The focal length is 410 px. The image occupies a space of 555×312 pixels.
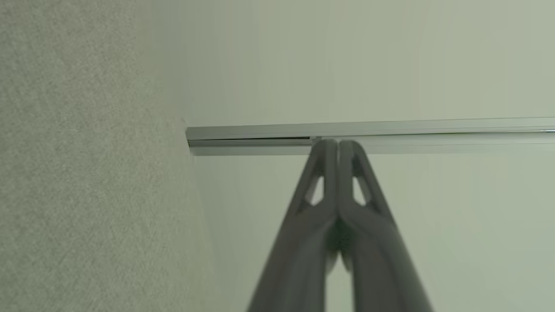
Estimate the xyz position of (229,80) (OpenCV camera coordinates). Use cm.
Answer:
(-8.1, -13.2, 71.9)

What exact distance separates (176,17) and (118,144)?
443mm

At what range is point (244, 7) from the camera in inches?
25.64

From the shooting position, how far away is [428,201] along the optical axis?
0.785m

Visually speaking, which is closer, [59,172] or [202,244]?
[59,172]

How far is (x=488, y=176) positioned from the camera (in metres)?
0.738

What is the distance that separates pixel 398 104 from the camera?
0.694 meters

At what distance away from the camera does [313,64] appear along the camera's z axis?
2.239ft

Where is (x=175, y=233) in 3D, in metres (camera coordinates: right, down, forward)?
(-0.087, 0.068, 0.381)

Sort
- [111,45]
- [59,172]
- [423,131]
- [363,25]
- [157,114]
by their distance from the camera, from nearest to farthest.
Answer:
1. [59,172]
2. [111,45]
3. [157,114]
4. [363,25]
5. [423,131]

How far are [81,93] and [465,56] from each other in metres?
0.585

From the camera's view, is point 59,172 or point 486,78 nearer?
point 59,172

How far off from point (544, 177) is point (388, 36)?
16.57 inches

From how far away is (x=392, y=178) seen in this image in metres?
0.768

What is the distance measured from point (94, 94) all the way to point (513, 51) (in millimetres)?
627

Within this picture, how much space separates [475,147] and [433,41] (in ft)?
0.739

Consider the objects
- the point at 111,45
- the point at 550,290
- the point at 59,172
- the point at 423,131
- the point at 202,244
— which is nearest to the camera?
the point at 59,172

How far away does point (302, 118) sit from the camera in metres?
0.736

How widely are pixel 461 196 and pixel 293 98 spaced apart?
386mm

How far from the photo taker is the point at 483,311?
2.963 ft

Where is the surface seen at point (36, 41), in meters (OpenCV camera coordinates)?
(-0.121, -0.059, 0.222)

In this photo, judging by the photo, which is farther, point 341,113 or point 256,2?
point 341,113

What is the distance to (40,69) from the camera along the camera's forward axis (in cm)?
22.5
